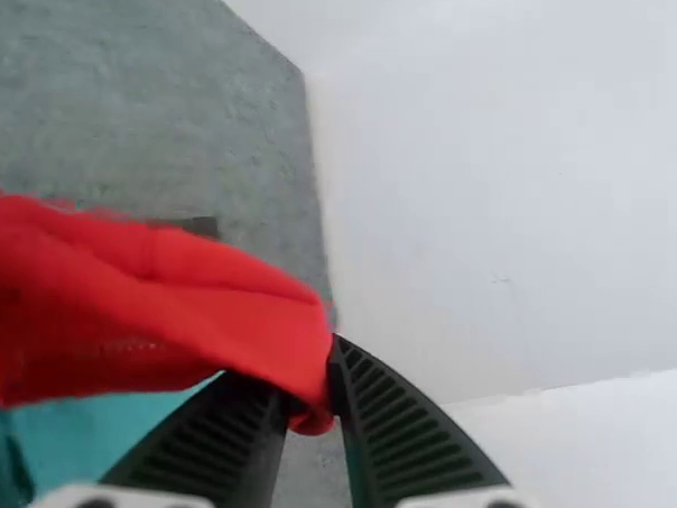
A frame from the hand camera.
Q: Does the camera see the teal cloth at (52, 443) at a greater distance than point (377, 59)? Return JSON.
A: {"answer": false}
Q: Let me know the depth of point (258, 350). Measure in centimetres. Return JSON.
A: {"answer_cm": 11.2}
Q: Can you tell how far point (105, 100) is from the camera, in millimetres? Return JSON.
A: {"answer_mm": 353}
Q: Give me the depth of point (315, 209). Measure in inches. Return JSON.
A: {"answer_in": 21.8}
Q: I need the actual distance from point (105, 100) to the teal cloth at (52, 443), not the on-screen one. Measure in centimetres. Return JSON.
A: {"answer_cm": 23.2}
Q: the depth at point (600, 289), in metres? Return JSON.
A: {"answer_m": 0.398}
